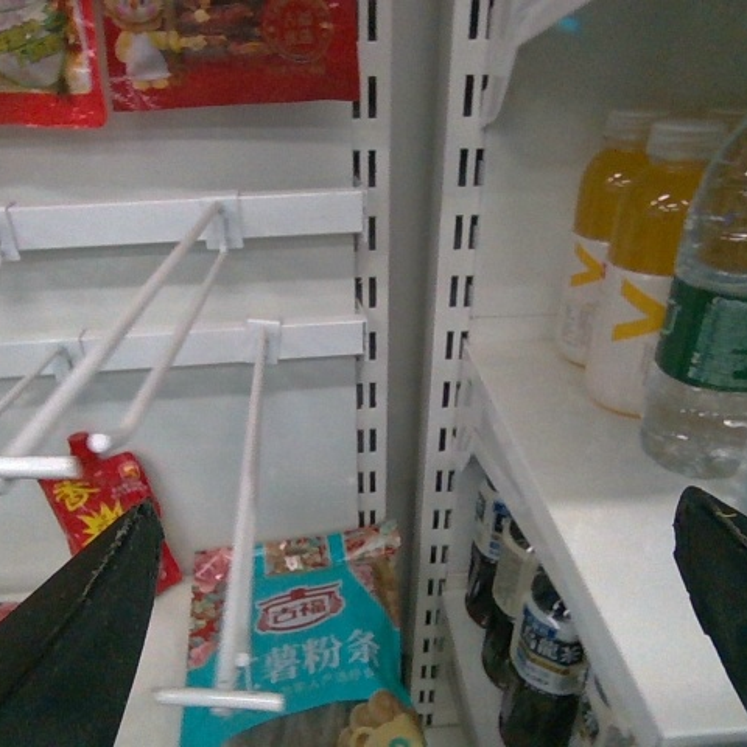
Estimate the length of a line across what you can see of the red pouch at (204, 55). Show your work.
Physical size ~ 14.7 cm
Opposite edges: (108, 55), (357, 55)
Size in pixels = 357 - 108 = 249 px
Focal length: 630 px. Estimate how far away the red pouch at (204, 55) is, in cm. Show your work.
Depth = focal length * physical size / size in pixels = 630 * 14.7 / 249 = 37.2 cm
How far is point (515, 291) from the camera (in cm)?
52.1
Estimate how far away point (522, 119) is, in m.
0.451
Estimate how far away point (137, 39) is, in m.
0.362
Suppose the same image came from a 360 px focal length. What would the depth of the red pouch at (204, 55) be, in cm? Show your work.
Depth = focal length * physical size / size in pixels = 360 * 14.7 / 249 = 21.3 cm
